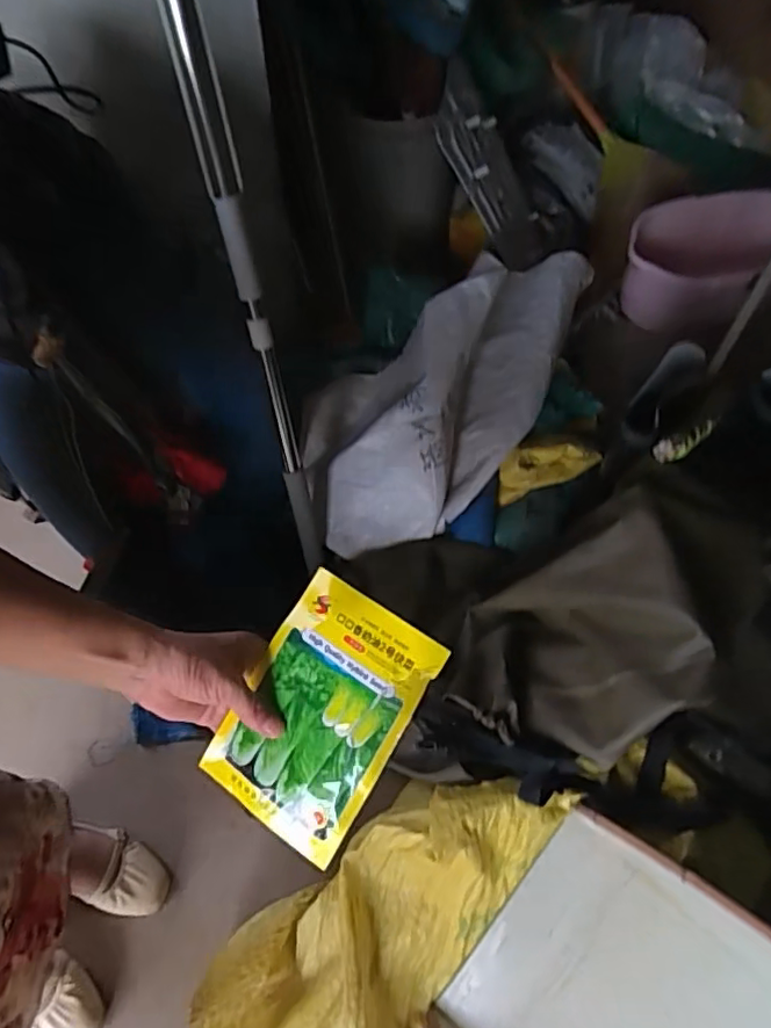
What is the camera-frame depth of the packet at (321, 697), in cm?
50.2
